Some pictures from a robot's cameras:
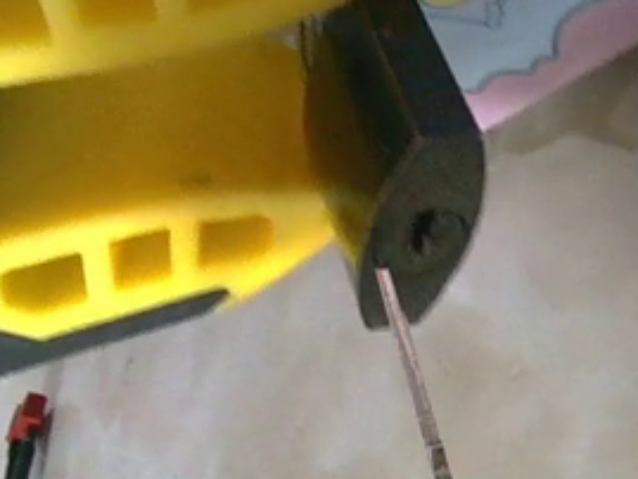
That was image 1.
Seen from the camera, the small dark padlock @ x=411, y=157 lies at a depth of 89 mm.
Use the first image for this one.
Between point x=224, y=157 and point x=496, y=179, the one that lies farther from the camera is point x=496, y=179.
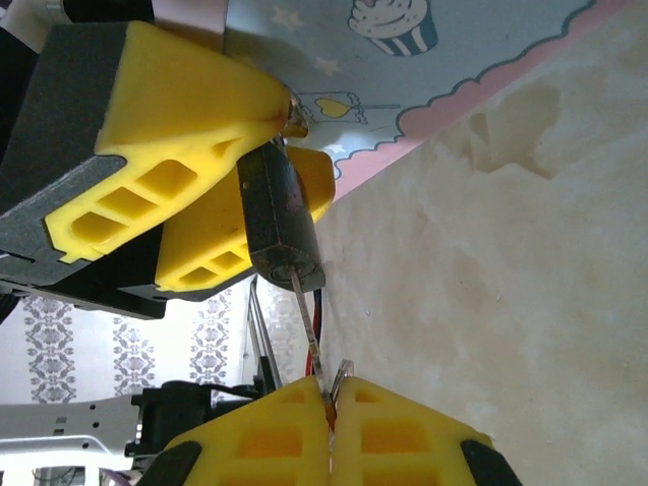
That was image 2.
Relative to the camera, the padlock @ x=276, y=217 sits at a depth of 87 mm.
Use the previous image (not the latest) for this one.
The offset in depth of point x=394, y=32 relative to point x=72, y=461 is -177 mm.
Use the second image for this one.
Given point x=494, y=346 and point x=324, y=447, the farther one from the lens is point x=494, y=346.
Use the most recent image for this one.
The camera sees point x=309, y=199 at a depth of 116 mm.
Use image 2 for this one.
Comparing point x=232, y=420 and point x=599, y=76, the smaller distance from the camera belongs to point x=232, y=420.
